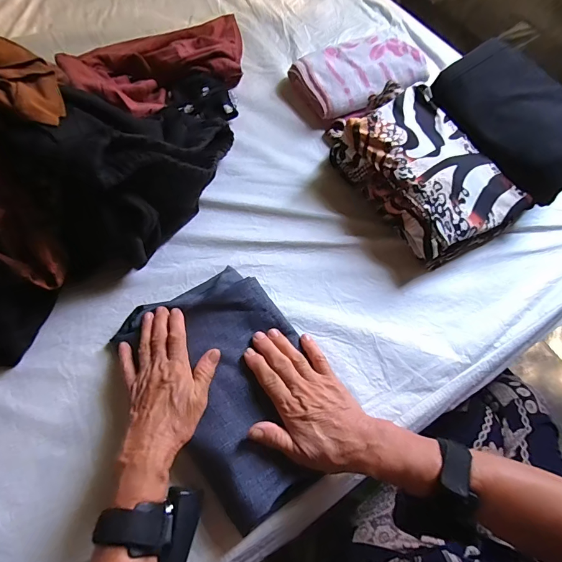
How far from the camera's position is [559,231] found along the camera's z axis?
0.555m

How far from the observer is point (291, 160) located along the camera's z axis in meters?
0.589

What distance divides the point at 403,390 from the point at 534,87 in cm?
51.8

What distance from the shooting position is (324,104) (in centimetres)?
59.8

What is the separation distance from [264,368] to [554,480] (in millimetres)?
276

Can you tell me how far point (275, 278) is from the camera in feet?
1.621

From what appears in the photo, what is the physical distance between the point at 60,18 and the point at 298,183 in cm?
60.7

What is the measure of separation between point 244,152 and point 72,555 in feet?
1.790

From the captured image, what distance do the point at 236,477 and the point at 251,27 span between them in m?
0.793

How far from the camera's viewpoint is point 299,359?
40.1cm

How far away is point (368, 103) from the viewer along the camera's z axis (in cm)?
59.1

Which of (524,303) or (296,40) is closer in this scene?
(524,303)

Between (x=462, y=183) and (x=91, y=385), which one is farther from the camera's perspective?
(x=462, y=183)

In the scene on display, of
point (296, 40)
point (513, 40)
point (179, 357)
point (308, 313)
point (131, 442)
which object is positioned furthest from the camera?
point (513, 40)

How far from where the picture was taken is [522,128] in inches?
20.66

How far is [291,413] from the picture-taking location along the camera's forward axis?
367 millimetres

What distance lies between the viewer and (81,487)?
0.389m

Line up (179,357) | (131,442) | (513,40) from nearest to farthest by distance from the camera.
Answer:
(131,442) → (179,357) → (513,40)

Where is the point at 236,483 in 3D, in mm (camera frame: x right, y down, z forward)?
(-43, 194, 356)

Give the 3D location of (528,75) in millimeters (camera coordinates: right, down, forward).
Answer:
(399, -331, 599)

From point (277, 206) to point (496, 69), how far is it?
1.323 ft

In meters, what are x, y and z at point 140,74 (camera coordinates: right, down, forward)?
(-0.237, -0.349, 0.628)

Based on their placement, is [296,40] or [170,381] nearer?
[170,381]
